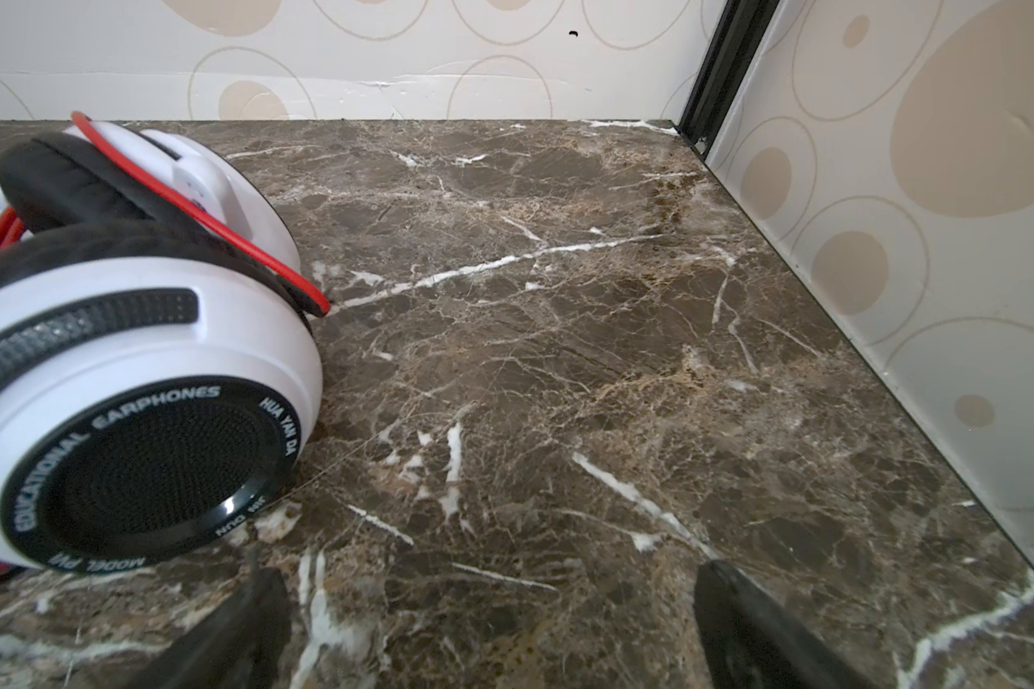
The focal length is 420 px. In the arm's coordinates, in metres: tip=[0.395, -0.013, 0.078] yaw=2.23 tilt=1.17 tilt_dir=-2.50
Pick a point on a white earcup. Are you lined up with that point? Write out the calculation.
White earcup: at (110, 377)
Spot straight below the gripper: (479, 634)
Gap right in the image ≈ -0.089 m
Gap up in the image ≈ 0.035 m
Image right, in the arm's axes = (cos(yaw), sin(yaw)) = (cos(2.23), sin(2.23)) = (-0.612, 0.790)
Image up, in the arm's axes = (-sin(yaw), cos(yaw)) = (-0.790, -0.612)
Move = gap right * image right + gap up * image up = -0.089 * (-0.612, 0.790) + 0.035 * (-0.790, -0.612) = (0.027, -0.092) m
Goal = tip + move = (0.395, -0.013) + (0.027, -0.092) = (0.422, -0.105) m
Distance to move = sqrt(0.027^2 + (-0.092)^2) = 0.096 m
Lined up (within 0.02 m)? 0.096 >= 0.02, so no
